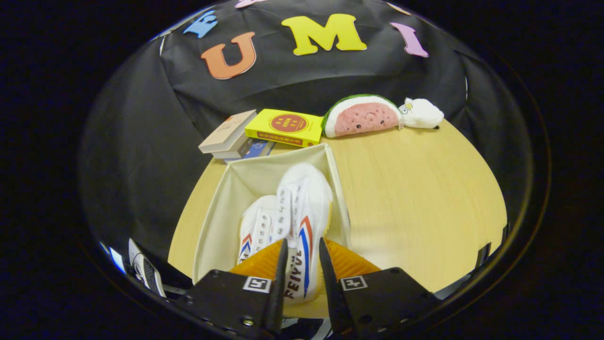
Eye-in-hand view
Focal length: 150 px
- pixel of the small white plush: (421, 113)
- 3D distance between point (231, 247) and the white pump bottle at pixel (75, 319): not in frame
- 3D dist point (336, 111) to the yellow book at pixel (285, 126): 18 centimetres
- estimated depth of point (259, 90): 65 centimetres
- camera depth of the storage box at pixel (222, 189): 23 centimetres
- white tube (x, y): no white tube visible
